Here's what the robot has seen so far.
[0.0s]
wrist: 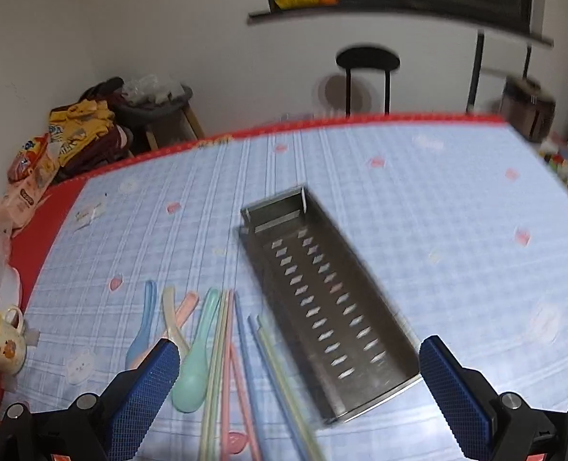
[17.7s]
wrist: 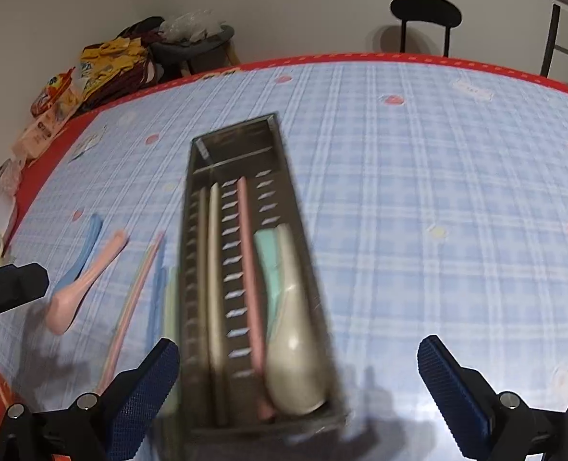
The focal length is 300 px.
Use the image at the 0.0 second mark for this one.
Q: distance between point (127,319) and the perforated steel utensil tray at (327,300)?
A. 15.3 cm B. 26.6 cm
B

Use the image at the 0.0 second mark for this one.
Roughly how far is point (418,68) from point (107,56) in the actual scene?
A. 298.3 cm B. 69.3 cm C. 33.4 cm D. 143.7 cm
D

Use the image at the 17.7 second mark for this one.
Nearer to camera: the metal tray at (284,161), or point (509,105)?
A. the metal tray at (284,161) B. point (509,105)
A

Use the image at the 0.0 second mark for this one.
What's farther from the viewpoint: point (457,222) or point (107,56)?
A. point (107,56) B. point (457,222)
A

